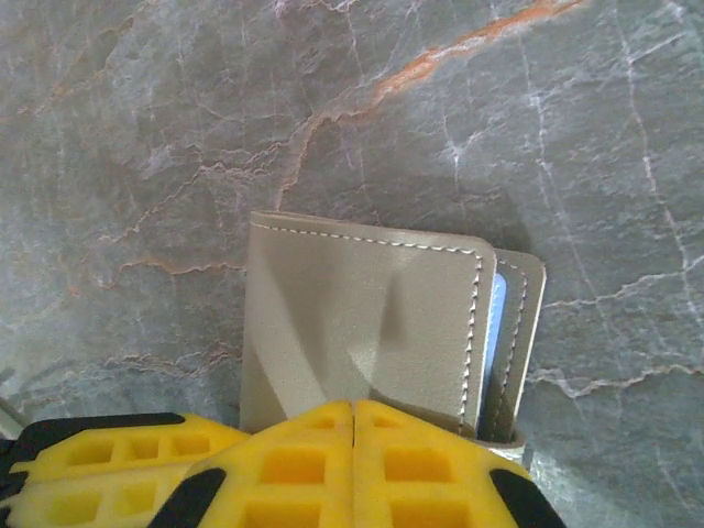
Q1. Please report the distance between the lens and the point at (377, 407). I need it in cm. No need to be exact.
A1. Approximately 9 cm.

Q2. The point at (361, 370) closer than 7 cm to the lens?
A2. No.

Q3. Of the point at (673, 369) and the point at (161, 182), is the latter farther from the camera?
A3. Yes.

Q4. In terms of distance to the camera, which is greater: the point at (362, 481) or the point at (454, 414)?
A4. The point at (454, 414).

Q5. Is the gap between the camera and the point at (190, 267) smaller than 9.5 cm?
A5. No.

